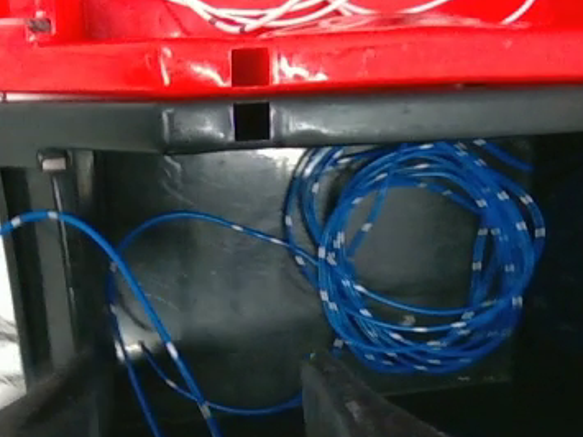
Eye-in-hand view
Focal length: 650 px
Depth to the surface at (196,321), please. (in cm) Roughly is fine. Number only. 21
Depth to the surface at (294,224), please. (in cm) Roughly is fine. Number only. 21
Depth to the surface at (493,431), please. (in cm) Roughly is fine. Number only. 22
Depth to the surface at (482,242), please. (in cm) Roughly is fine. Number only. 23
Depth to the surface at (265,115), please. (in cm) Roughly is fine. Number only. 12
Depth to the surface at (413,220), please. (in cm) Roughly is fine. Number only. 22
